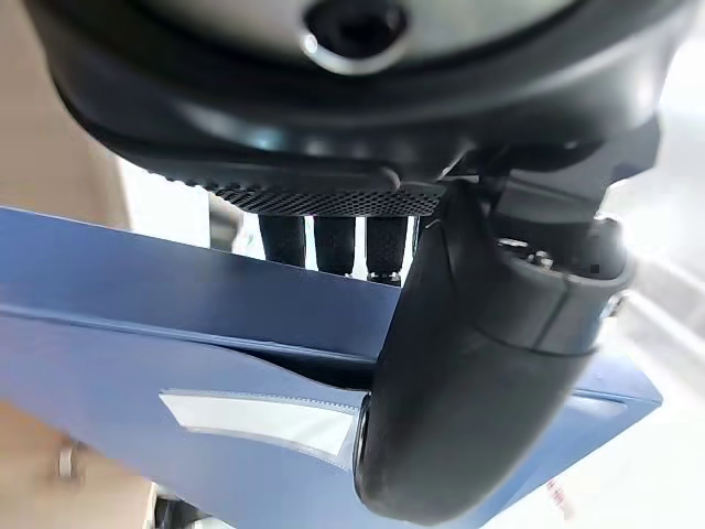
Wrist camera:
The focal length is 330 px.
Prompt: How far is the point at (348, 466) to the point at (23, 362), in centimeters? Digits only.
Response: 11.4

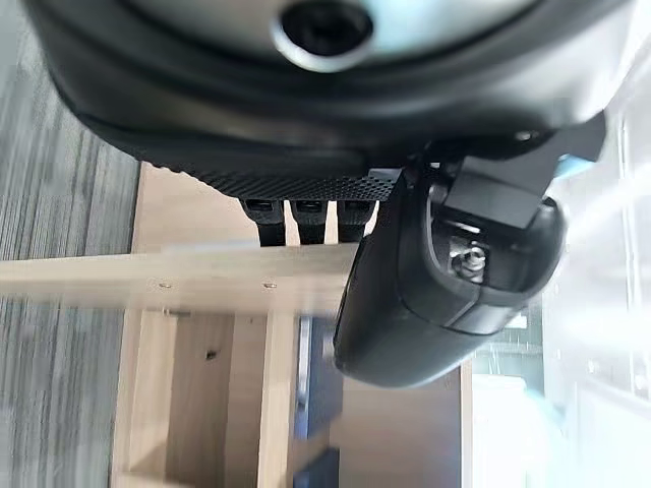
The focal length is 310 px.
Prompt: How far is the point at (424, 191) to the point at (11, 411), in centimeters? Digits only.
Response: 83.0

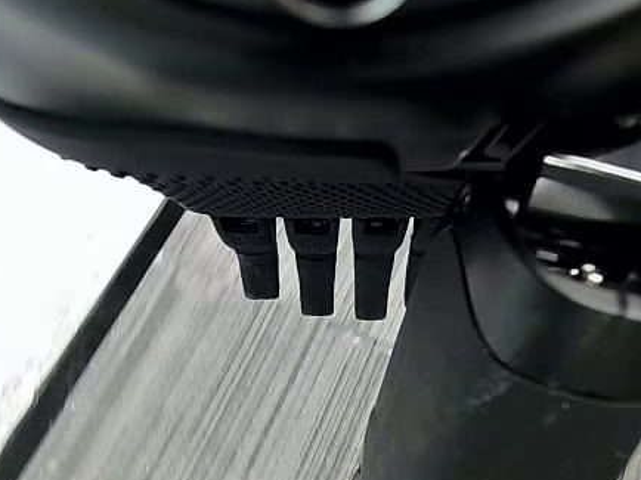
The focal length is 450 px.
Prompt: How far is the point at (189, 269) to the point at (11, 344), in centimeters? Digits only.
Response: 24.1

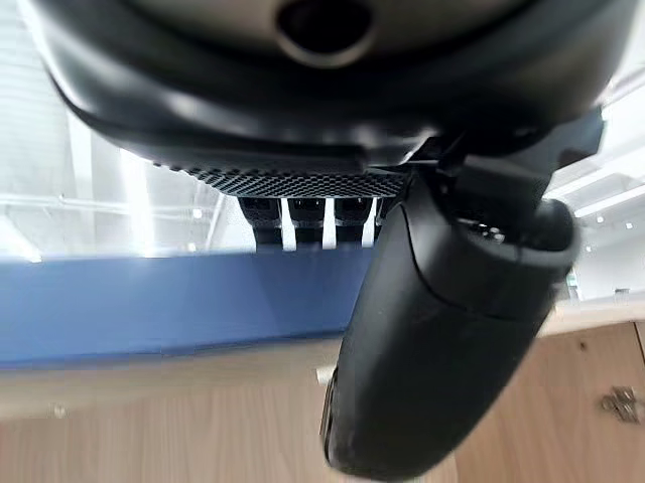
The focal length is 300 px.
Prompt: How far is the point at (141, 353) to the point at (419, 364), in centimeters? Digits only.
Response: 8.0

